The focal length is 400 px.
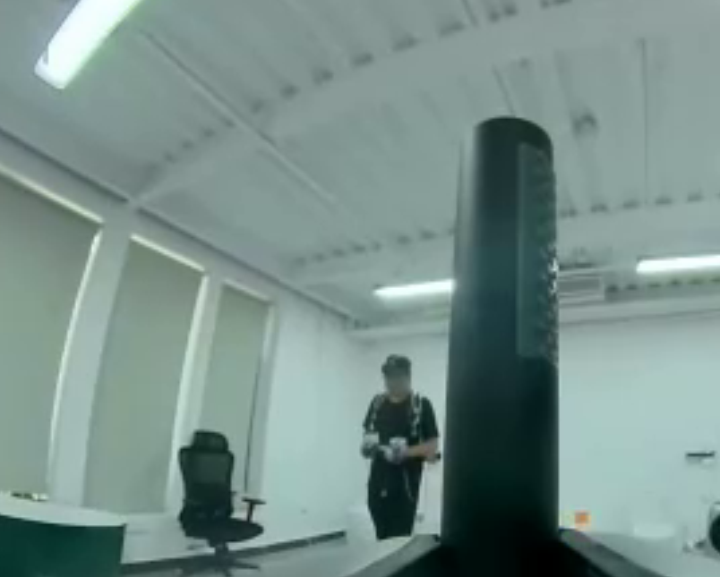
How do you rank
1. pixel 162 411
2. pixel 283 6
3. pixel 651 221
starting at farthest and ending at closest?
pixel 162 411
pixel 651 221
pixel 283 6

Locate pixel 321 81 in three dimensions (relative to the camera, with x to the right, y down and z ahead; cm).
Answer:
(-27.9, -125.5, 243.6)

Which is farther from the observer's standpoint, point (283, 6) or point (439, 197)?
point (439, 197)

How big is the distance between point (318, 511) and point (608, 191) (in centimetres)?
465.3

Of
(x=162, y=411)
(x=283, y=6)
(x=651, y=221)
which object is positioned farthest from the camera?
(x=162, y=411)

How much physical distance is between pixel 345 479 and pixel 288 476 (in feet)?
3.143

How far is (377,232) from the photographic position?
3855 millimetres

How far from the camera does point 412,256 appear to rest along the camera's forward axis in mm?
3853

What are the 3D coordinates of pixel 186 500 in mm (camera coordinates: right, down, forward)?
(-1578, 1763, 3288)

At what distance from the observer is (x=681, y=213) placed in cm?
250.8

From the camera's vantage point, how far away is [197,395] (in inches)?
151.77

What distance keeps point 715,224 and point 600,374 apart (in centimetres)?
204.7

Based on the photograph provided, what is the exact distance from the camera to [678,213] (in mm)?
2522

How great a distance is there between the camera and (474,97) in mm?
2289

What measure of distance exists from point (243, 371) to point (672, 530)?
4613 millimetres

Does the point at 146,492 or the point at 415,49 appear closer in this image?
the point at 415,49

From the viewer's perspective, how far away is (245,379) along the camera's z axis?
4.306m

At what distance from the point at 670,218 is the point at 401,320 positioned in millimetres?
3433

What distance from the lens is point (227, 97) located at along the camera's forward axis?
2636 mm

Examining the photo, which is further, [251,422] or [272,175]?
[251,422]

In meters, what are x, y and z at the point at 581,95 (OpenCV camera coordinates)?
(1.230, -1.189, 2.046)

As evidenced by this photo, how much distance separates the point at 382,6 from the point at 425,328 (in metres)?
3.683

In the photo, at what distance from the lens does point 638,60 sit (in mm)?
1725
